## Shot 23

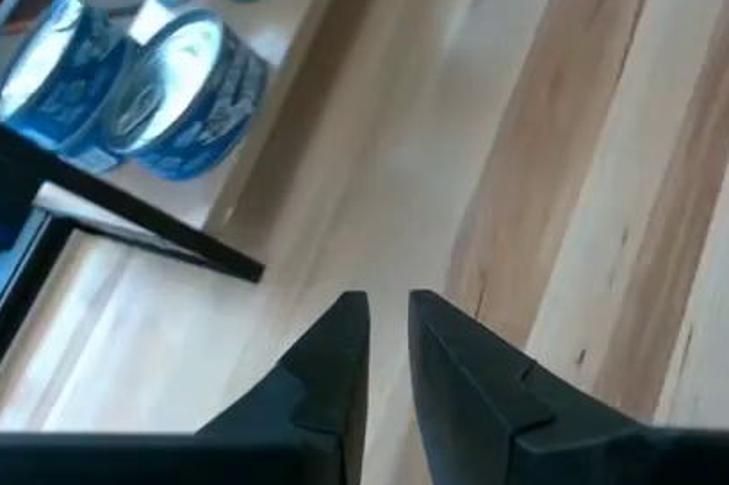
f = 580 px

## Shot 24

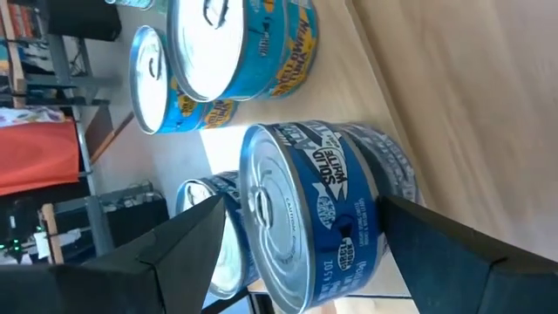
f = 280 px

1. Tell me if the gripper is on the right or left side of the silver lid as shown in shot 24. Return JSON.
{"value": "right"}
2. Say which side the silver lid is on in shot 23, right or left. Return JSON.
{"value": "left"}
